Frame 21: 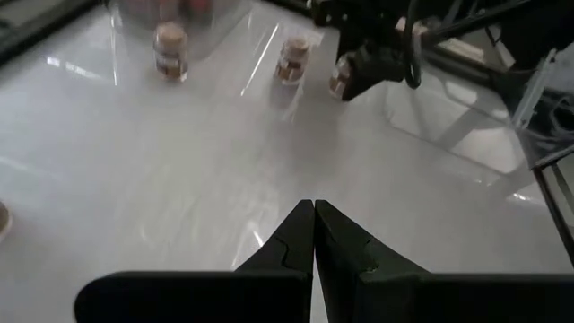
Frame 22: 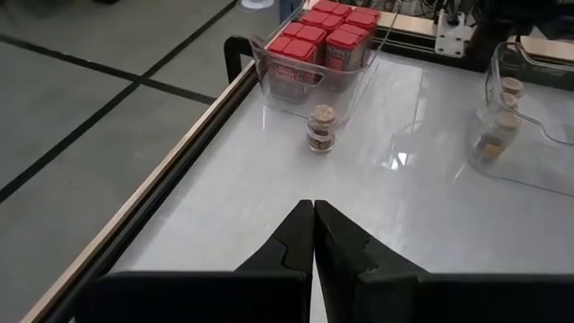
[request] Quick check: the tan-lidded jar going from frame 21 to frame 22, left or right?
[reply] right
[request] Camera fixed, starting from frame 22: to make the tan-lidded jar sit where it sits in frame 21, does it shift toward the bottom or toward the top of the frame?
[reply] toward the top
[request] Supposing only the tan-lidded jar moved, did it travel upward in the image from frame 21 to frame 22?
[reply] no
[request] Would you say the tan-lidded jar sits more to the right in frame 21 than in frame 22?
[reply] no
